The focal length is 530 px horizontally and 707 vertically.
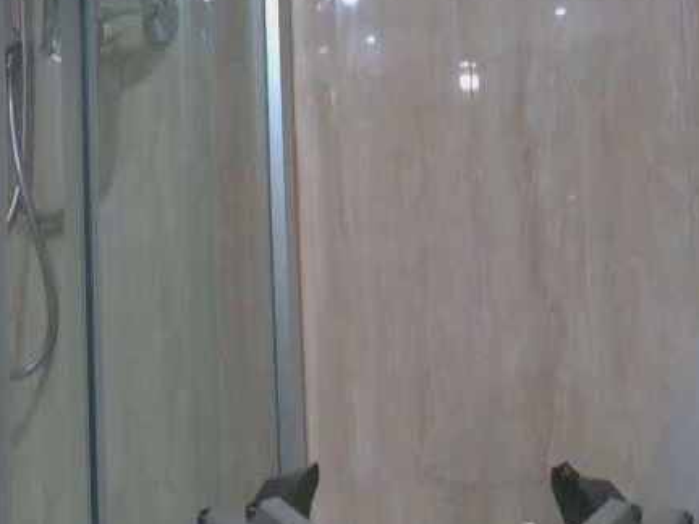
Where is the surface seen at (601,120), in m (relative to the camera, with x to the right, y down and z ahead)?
(0.366, -0.155, 0.737)

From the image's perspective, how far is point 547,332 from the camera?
2.372 feet

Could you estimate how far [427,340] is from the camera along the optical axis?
2.554ft

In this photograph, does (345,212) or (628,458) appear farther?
(345,212)

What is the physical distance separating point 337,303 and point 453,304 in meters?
0.184

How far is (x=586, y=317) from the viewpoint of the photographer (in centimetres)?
70.8

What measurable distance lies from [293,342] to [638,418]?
0.502 m

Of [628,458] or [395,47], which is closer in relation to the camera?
[628,458]

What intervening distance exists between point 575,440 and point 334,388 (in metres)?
0.365

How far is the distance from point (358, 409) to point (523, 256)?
0.304m

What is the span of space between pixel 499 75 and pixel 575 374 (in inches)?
14.04

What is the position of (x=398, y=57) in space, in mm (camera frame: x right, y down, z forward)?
(80, -241, 852)

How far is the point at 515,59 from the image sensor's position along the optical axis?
2.594 ft

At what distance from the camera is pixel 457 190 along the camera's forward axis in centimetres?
79.4

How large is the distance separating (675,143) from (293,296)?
0.579 meters

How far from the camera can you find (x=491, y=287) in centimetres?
75.8

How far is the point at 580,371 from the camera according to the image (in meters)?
0.701

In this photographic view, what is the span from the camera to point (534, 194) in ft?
2.475

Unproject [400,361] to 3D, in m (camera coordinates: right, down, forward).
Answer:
(0.078, 0.115, 0.789)

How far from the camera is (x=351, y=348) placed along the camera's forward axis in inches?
32.15
